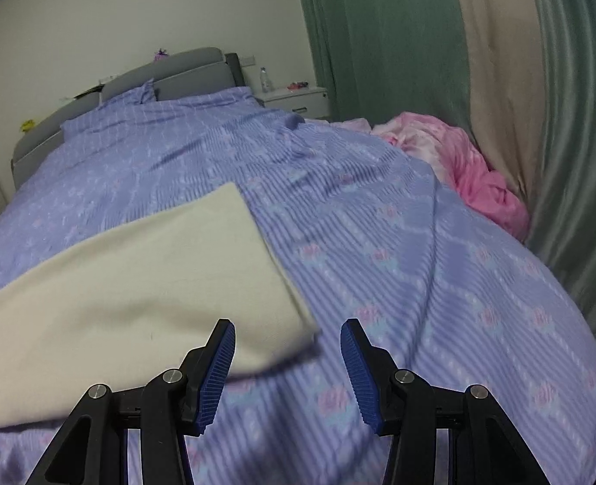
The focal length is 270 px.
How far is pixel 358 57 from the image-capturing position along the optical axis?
120.6 cm

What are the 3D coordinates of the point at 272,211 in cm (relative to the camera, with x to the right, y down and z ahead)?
(-2.9, -3.6, 30.6)

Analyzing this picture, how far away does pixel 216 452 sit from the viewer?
0.127 meters

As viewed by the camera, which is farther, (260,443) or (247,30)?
(247,30)

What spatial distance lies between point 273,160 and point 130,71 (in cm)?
174.6

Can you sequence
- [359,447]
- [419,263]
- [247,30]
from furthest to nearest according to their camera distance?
[247,30] → [419,263] → [359,447]

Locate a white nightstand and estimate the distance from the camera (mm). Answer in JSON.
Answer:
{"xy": [296, 98], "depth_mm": 1751}

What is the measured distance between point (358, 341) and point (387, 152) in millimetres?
389

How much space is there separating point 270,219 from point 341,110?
1624 millimetres

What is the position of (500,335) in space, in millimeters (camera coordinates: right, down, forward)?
(168, 74, 163)

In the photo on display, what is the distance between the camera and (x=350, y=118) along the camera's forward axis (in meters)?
1.575

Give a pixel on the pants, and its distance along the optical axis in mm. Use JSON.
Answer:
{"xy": [118, 293], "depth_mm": 218}

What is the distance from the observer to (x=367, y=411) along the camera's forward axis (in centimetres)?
6.8

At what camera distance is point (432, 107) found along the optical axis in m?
0.940

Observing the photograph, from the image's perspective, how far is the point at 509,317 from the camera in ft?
0.566

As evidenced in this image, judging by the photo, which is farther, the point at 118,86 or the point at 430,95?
the point at 118,86

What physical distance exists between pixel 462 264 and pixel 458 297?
0.134 feet

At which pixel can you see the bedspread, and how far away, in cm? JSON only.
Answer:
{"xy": [434, 301], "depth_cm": 20.0}

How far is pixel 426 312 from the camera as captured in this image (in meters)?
0.194

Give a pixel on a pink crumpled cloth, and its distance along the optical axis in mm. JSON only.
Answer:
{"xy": [469, 162], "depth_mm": 778}

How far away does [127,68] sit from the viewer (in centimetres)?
135.3
